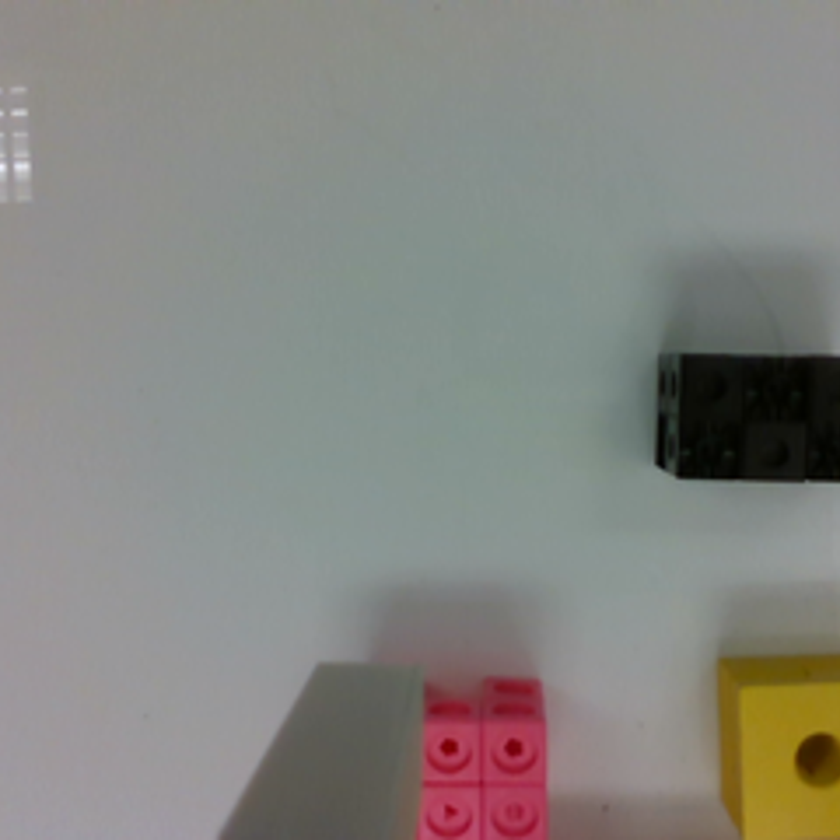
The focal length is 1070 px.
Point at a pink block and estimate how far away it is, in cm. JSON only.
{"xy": [512, 722], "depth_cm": 32.4}
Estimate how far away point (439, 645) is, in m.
0.36
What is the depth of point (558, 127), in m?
0.35
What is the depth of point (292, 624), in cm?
36.0
